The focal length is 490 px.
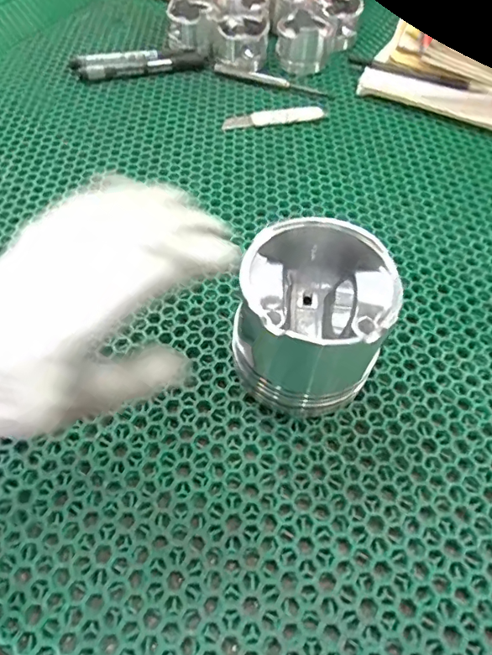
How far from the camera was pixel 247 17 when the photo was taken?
57.3 centimetres

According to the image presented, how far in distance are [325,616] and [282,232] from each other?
0.215 m

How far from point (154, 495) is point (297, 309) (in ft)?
0.495

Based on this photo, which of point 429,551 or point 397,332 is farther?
point 397,332

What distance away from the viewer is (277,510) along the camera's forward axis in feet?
0.946

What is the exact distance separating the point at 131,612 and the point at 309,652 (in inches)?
3.69

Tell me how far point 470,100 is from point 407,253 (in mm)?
243

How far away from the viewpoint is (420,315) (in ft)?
1.237

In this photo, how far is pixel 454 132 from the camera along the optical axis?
0.513 metres

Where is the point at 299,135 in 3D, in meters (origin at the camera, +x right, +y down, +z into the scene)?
(0.054, -0.198, 0.500)

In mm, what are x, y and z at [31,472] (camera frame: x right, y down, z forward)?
(-132, 89, 294)

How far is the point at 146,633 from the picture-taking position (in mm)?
250

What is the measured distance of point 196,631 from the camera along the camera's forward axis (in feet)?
0.826

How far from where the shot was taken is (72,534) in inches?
10.80

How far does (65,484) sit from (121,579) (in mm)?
65

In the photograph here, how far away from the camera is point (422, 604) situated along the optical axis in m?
0.265

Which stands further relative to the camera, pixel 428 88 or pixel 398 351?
pixel 428 88

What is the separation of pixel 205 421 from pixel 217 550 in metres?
0.078

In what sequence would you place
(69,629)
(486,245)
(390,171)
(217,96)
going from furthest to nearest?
(217,96) → (390,171) → (486,245) → (69,629)

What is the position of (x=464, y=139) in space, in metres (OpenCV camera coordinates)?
(0.224, -0.193, 0.507)

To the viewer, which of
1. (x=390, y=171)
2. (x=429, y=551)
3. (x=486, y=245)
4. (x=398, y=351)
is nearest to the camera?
(x=429, y=551)

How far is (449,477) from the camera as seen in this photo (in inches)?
12.02

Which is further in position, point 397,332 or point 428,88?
point 428,88
